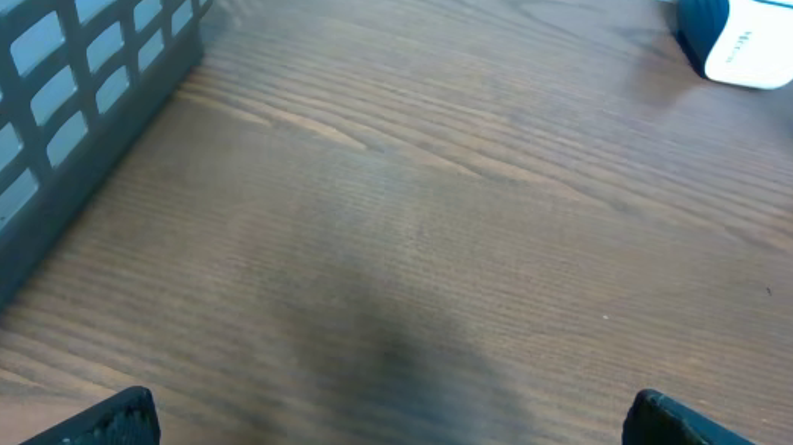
Distance from the claw tips to the tall grey plastic basket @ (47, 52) is estimated at 7 in.
